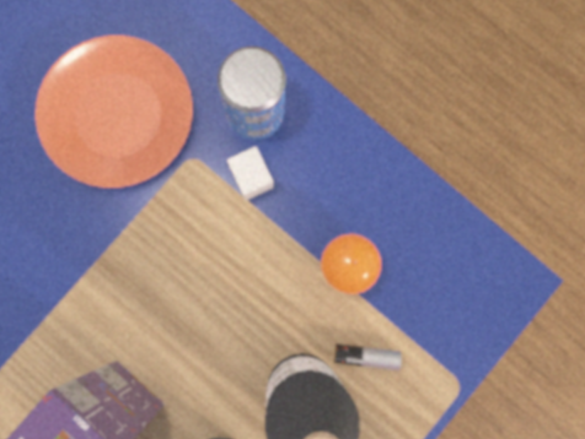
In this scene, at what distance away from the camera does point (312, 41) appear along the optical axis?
61.68 inches

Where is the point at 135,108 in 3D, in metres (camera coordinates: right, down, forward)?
(-0.179, -0.126, 0.727)

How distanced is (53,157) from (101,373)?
244 millimetres

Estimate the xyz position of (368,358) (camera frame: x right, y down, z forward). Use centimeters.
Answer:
(8.0, 14.6, 68.6)

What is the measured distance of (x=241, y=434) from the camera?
27.33 inches

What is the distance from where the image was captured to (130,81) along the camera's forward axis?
73.0 centimetres

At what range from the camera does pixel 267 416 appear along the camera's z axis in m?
0.513

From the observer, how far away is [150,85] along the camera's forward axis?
0.730 m

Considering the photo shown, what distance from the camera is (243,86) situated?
612 millimetres

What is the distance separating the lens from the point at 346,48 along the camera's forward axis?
1567 mm

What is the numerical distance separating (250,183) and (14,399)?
343 millimetres

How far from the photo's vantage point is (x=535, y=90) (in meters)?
1.569
